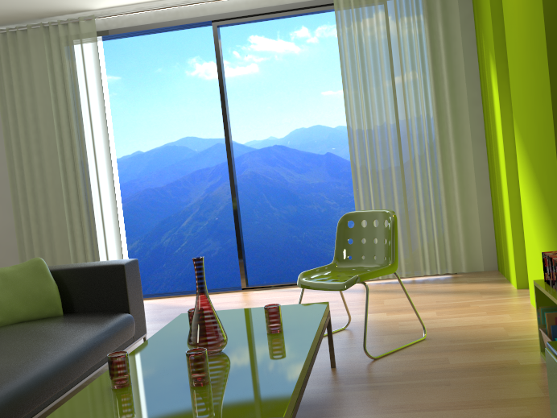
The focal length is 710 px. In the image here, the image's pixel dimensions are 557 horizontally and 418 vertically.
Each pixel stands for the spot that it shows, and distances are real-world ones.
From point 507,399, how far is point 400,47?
3624 millimetres

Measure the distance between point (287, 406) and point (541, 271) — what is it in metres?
2.60

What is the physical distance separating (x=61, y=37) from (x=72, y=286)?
3.04 meters

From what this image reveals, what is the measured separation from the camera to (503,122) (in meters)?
5.15

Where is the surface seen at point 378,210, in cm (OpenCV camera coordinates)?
(60, 1, 428)

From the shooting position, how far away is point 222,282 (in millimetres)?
12661

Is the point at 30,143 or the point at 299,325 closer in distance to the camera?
the point at 299,325

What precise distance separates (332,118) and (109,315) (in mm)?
8847

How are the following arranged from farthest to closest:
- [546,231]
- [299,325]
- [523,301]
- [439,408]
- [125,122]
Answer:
[125,122] → [523,301] → [546,231] → [299,325] → [439,408]

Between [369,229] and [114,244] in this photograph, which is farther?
[114,244]

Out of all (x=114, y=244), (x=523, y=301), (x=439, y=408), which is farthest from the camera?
(x=114, y=244)

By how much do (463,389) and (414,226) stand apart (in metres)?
2.93

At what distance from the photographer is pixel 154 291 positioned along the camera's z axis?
12391 mm

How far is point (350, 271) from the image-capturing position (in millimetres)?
4306

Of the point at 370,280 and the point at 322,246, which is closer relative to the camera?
the point at 370,280

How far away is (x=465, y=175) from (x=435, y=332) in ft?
6.82

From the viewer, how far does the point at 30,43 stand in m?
6.42

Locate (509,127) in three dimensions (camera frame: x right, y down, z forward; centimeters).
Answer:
(167, -59, 514)

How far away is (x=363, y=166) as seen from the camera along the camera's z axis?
239 inches

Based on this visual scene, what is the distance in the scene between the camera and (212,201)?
41.3ft

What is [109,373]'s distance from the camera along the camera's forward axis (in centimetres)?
259

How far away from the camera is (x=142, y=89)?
12.3 metres

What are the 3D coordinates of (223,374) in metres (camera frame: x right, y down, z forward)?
(-0.20, 0.60, 2.62)
